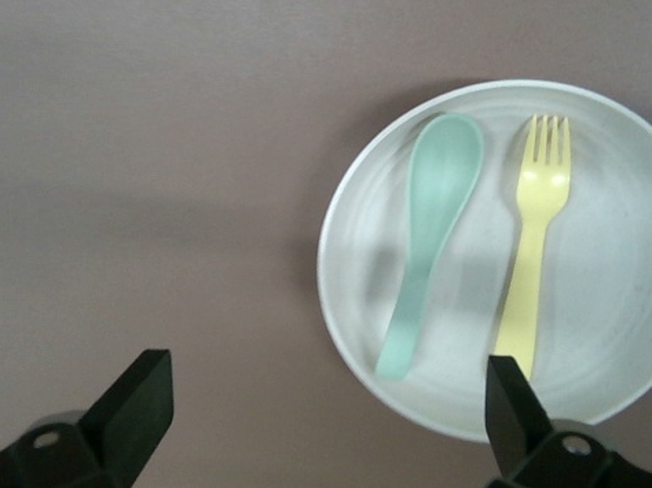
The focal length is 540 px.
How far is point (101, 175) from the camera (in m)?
0.302
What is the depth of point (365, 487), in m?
0.341
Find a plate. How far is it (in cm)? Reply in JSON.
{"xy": [626, 263], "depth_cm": 29.5}
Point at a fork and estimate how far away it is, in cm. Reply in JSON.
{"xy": [544, 180], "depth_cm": 27.7}
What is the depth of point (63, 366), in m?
0.332
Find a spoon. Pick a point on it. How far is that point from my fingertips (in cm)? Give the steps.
Where the fingertips would meet: pixel (329, 384), depth ≈ 16.4 cm
Spoon: pixel (449, 149), depth ≈ 27.5 cm
Forward = object depth − fingertip depth = 27.5 − 16.4 = 11.1 cm
Right of the fingertips ≈ 5.5 cm
Down from the fingertips ≈ -8.0 cm
Straight-line distance = √(forward² + right² + down²) = √(11.1² + 5.5² + (-8.0)²) = 14.7 cm
